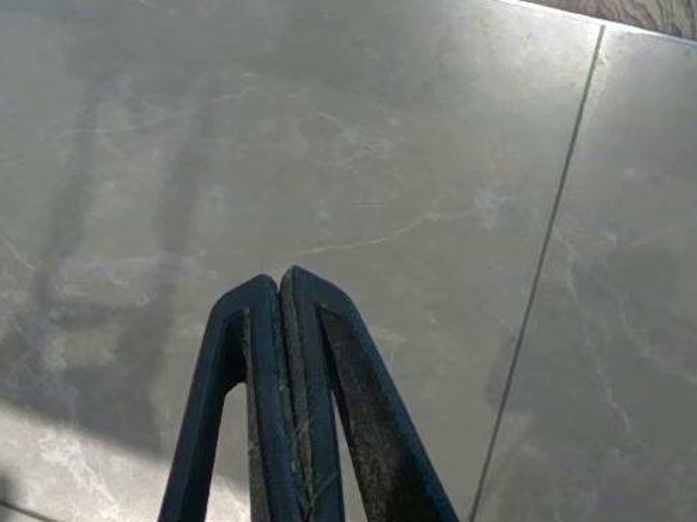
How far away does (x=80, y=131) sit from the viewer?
806mm

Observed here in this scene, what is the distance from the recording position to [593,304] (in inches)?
30.00

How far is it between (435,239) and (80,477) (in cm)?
35.0

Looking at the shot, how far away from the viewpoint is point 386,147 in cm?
81.8

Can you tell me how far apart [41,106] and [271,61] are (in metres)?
0.215

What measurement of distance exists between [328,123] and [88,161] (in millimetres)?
217

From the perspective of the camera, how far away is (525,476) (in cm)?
69.6

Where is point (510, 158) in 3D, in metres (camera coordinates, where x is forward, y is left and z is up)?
(0.819, -0.133, 0.085)

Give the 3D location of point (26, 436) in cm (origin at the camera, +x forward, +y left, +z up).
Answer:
(68.5, 25.8, -14.0)

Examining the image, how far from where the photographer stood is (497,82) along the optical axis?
85.2 cm

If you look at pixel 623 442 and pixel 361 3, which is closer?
pixel 623 442

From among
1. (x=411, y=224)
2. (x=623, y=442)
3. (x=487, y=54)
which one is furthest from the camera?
(x=487, y=54)

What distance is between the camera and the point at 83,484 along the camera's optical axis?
672 mm

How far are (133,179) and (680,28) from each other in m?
0.513

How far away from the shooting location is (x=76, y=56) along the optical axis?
2.755 ft

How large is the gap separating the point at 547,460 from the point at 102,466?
13.38 inches

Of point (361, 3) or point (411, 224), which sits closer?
point (411, 224)

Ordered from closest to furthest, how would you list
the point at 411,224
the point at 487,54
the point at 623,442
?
the point at 623,442
the point at 411,224
the point at 487,54

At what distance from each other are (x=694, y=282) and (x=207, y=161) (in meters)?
0.413

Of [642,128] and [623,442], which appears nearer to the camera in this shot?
[623,442]

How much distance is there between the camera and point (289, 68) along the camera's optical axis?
2.787 feet

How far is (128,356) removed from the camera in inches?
28.31

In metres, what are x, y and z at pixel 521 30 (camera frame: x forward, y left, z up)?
(0.880, -0.150, 0.206)
